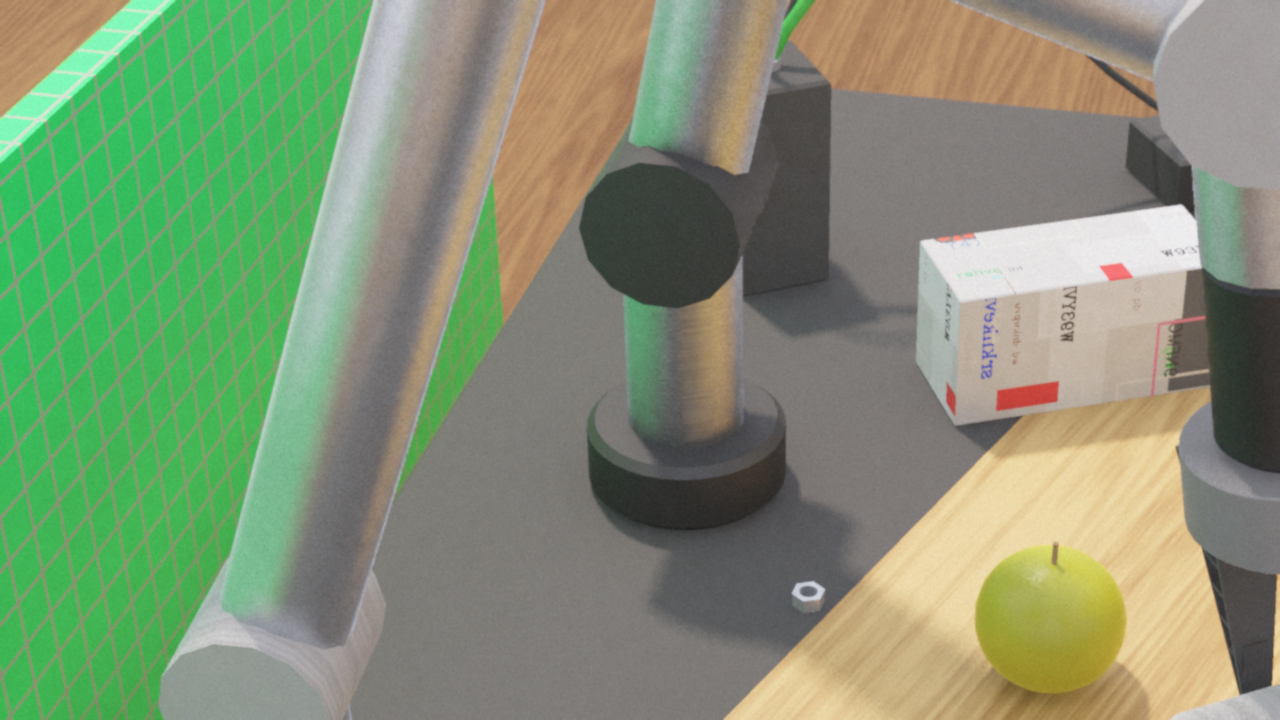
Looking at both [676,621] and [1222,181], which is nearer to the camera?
[1222,181]

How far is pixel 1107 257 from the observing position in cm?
117.3

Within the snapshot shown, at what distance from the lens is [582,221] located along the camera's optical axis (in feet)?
3.432

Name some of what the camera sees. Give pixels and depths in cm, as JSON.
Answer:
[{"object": "box", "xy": [1062, 315], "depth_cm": 116.0}]

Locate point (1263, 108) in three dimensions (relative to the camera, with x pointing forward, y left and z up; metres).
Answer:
(0.667, -0.172, 0.069)

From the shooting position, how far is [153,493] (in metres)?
1.174

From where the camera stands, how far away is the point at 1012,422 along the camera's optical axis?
1183mm

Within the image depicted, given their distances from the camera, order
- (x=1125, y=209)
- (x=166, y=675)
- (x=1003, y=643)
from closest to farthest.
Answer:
1. (x=166, y=675)
2. (x=1003, y=643)
3. (x=1125, y=209)

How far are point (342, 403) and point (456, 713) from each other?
25.9 centimetres

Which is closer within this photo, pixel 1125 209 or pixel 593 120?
pixel 1125 209

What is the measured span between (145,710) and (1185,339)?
54.3cm

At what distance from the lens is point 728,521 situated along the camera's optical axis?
1113mm

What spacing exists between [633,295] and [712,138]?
8.1 cm

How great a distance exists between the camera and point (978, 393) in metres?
1.173

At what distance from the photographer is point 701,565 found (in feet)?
3.585

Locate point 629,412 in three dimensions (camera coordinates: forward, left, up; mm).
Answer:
(1124, 5, -24)

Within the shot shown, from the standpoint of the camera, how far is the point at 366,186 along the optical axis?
2.447 feet

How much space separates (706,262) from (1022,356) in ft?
0.672
